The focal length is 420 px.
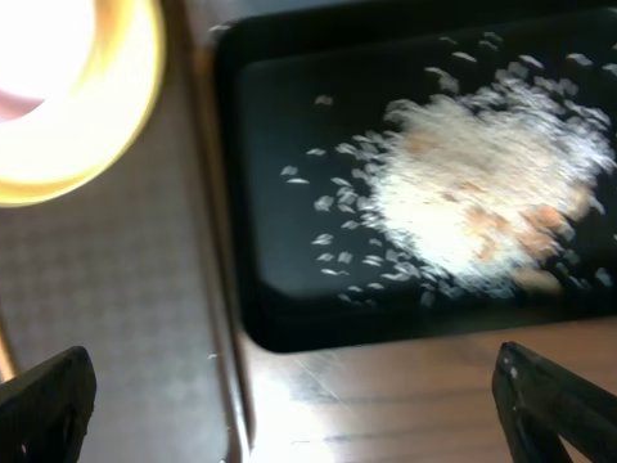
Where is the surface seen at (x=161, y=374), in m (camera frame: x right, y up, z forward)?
(-0.098, -0.095, 0.272)

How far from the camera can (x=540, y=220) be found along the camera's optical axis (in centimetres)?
26.6

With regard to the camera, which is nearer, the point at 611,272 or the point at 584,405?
the point at 584,405

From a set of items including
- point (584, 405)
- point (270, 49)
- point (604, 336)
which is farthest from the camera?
point (604, 336)

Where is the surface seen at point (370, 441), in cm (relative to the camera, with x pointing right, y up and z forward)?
(4.1, -13.8, 27.6)

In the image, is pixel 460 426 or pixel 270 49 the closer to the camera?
pixel 270 49

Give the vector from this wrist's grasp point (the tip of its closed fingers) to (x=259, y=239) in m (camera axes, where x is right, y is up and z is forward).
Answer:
(-0.027, 0.029, 0.173)

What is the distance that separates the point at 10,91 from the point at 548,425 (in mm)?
327

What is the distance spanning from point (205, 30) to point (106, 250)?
157 millimetres

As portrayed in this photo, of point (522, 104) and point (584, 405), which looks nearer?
point (584, 405)

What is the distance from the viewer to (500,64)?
0.869 feet

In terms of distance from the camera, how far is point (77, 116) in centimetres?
26.3

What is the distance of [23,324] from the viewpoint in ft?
0.887

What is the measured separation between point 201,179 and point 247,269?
0.217 feet

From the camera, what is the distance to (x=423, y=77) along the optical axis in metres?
0.266

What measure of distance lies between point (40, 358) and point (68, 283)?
2.18 inches

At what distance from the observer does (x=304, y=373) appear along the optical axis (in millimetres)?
274

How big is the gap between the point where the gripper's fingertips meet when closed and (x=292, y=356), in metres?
0.185

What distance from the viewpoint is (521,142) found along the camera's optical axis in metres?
0.265

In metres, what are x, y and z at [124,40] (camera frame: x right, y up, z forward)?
(-0.117, 0.121, 0.256)

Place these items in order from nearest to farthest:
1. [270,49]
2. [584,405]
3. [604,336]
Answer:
[584,405] → [270,49] → [604,336]

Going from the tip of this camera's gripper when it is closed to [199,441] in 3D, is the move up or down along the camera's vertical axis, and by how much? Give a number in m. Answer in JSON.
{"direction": "down", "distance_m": 0.106}

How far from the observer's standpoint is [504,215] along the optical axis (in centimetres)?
26.5

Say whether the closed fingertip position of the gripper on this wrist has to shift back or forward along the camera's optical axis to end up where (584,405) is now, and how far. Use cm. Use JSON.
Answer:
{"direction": "back", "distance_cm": 2.7}

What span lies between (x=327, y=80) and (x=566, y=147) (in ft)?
0.506

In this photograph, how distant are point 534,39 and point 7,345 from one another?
1.304 ft

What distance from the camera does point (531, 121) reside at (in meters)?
0.265
